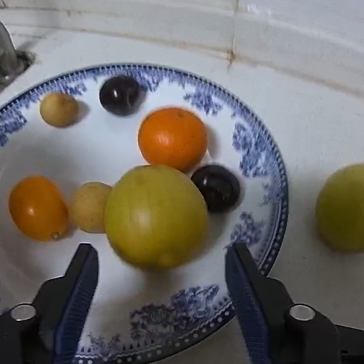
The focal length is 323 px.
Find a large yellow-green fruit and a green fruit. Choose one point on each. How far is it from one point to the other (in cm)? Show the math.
Large yellow-green fruit: pixel (155, 215), depth: about 13.1 cm
Green fruit: pixel (356, 207), depth: about 13.6 cm
Gap across the image: about 9.8 cm
Depth gap = 13.6 - 13.1 = 0.5 cm
Distance = sqrt(gap across the image^2 + depth gap^2) = sqrt(9.8^2 + 0.5^2) = 9.8 cm
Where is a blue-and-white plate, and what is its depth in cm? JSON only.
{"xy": [261, 149], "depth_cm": 19.2}
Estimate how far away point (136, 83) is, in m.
0.227
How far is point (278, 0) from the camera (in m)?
0.232
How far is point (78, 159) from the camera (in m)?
0.207
